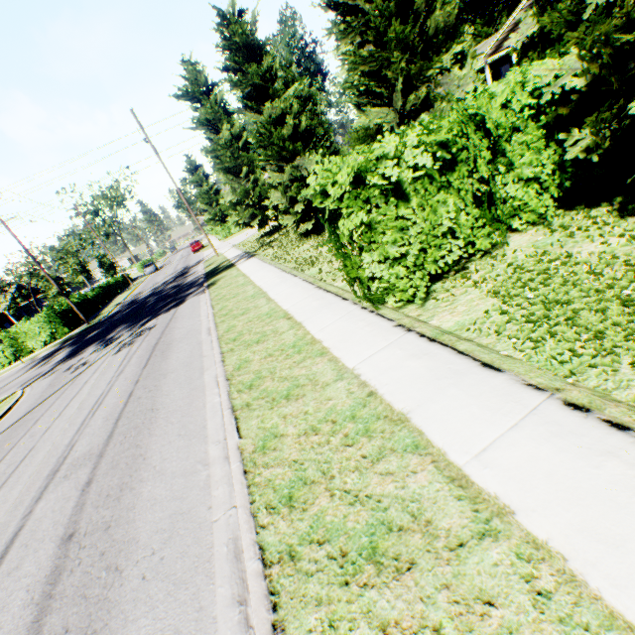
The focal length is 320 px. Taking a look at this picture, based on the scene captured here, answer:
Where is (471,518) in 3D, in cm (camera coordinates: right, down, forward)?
(120, 156, 246)

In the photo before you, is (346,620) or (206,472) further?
(206,472)

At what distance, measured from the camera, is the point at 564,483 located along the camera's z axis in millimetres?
2402

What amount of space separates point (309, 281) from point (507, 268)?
18.1 ft

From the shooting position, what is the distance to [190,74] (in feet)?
65.6

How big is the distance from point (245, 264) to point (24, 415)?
11.2m

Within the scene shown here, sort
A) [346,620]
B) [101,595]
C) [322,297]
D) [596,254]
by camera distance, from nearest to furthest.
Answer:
[346,620] < [101,595] < [596,254] < [322,297]

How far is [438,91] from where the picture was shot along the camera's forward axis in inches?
428

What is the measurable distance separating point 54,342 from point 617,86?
34.0 meters

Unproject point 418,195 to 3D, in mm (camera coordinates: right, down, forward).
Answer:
(1624, -1960, 5121)

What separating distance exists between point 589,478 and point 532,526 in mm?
579

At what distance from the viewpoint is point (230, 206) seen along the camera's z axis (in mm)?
24328

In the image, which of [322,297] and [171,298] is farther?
[171,298]

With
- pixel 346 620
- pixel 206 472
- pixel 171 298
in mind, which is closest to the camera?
pixel 346 620

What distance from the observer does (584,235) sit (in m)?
5.34

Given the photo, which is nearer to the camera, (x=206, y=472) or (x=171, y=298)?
(x=206, y=472)

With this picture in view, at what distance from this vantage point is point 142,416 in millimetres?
6895

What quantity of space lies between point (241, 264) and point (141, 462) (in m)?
14.3

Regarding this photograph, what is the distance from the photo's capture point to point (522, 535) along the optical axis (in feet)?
7.35

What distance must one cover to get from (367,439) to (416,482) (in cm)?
76

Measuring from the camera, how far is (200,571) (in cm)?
320

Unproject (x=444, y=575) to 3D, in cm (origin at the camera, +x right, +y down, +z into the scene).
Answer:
(89, 182, 223)

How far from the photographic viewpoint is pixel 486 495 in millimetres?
2555
